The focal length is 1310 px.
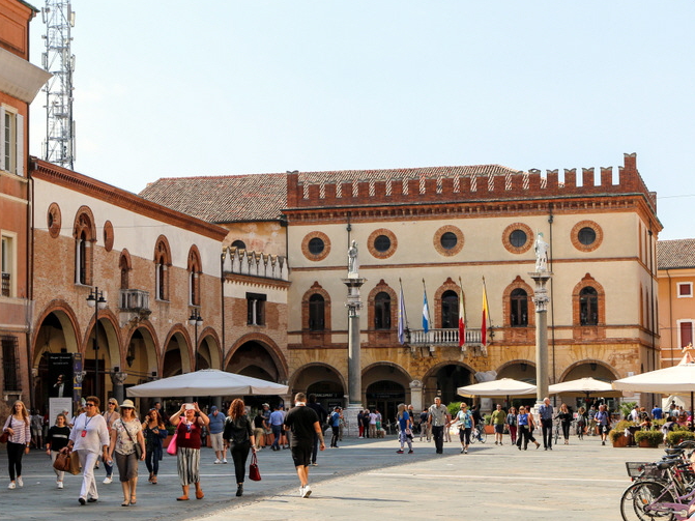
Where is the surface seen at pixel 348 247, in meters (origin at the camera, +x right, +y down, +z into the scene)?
(0.05, -0.61, 59.61)

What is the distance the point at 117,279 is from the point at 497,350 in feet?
67.6

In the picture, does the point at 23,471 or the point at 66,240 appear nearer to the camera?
the point at 23,471

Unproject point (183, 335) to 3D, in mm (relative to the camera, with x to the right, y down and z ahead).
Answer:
(-6019, 2743, 47988)

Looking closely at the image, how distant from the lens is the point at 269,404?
180 ft

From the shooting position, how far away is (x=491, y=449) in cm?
3630

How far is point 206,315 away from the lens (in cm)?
5047

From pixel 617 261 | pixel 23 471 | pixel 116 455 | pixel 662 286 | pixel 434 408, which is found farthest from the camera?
pixel 662 286

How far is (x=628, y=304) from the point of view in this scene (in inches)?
2198

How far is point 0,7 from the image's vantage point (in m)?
35.6

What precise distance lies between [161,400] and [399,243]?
49.4ft

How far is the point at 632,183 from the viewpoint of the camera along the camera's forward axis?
56.5 meters

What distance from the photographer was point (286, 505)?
17.2 m

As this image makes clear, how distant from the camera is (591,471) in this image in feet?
80.3

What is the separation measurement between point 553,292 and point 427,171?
10.9 meters

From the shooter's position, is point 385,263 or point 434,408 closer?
point 434,408

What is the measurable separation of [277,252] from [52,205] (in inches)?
880

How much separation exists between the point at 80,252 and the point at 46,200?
2.72m

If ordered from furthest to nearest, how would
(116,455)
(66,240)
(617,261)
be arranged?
(617,261), (66,240), (116,455)

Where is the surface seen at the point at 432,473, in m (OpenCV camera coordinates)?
(1.55, 3.90, 23.94)

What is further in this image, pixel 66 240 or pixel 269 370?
pixel 269 370

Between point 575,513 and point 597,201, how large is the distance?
41588 mm

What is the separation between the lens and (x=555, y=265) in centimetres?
5674
